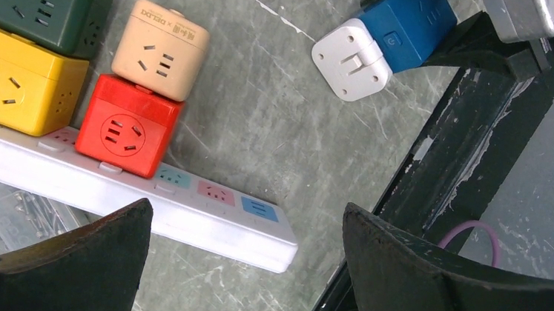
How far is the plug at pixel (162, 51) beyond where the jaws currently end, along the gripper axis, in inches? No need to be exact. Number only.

5

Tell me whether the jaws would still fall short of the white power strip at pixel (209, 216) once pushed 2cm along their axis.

Yes

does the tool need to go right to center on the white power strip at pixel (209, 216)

No

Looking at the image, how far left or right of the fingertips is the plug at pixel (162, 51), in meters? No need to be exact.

left: 0.07

